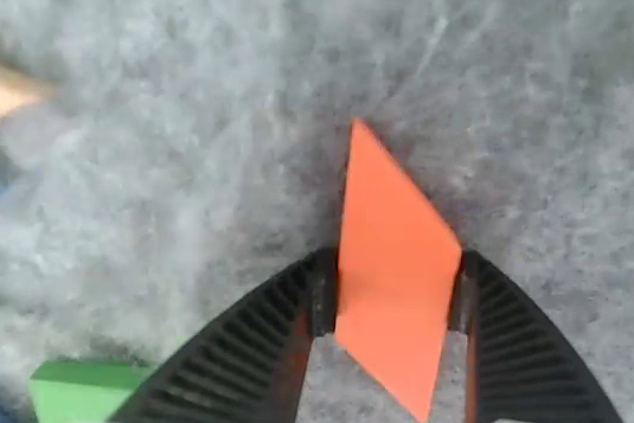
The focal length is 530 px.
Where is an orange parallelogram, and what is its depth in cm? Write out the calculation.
Position in the image: (384, 207)
Endpoints: (338, 265), (455, 277)
Span in pixels = sqrt((455 - 338)^2 + (277 - 265)^2) = 118 px
Real span ≈ 2.5 cm
Depth = focal length * real span / span in pixels = 530 * 2.5 / 118 = 11.2 cm
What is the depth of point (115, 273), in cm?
12.3
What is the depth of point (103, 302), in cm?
12.6
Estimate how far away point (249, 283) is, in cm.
12.4
